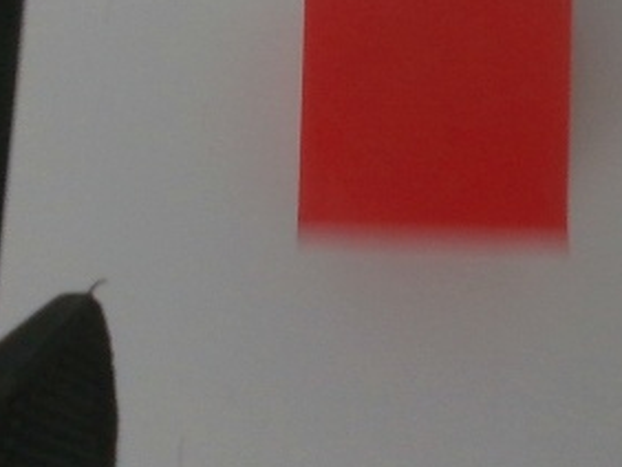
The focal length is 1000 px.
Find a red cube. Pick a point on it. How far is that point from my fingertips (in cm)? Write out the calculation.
Where the fingertips would meet: at (413, 365), depth ~ 11.9 cm
Red cube: at (437, 31), depth ~ 18.4 cm
Ahead = object depth - fingertip depth = 18.4 - 11.9 = 6.5 cm
Right of the fingertips ~ 0.7 cm
Down from the fingertips ~ -4.5 cm
Distance = sqrt(ahead**2 + right**2 + down**2) = sqrt(6.5**2 + 0.7**2 + (-4.5)**2) = 7.9 cm
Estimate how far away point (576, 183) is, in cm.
24.0
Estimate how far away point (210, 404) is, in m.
0.240
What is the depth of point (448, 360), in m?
0.240
